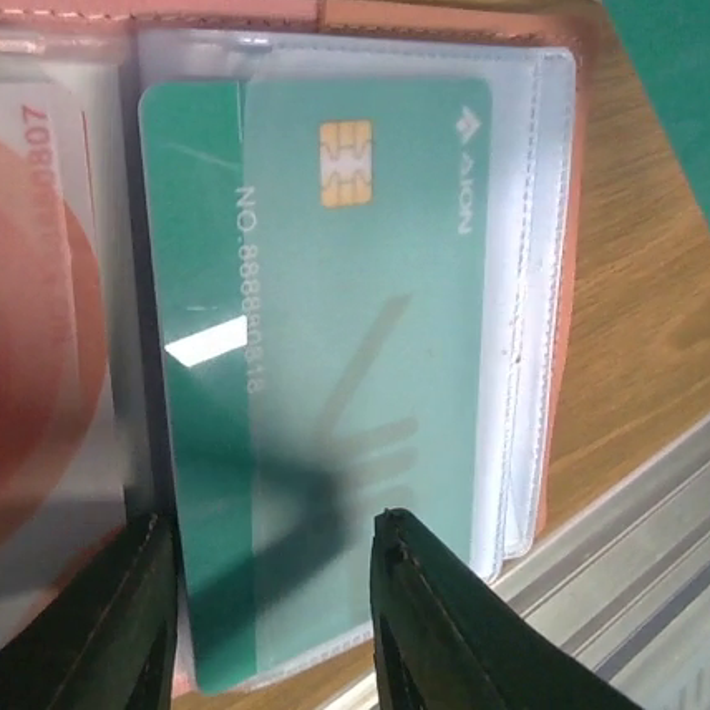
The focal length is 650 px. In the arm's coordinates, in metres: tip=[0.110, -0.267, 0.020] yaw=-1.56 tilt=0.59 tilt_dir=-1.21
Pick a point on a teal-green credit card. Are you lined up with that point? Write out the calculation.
Teal-green credit card: at (320, 204)
Where the gripper would land: (264, 543)
Gap right in the picture ≈ 0.010 m
Gap up in the picture ≈ 0.049 m
Picture right, in the arm's axes = (cos(yaw), sin(yaw)) = (cos(-1.56), sin(-1.56)) = (0.011, -1.000)
Picture up, in the arm's axes = (-sin(yaw), cos(yaw)) = (1.000, 0.011)
Move = gap right × picture right + gap up × picture up = 0.010 × (0.011, -1.000) + 0.049 × (1.000, 0.011) = (0.049, -0.009) m
Goal = tip + move = (0.110, -0.267) + (0.049, -0.009) = (0.159, -0.276) m
Distance to move = √(0.049² + (-0.009)²) = 0.050 m
Lined up (within 0.02 m)? 0.050 ≥ 0.02, so no
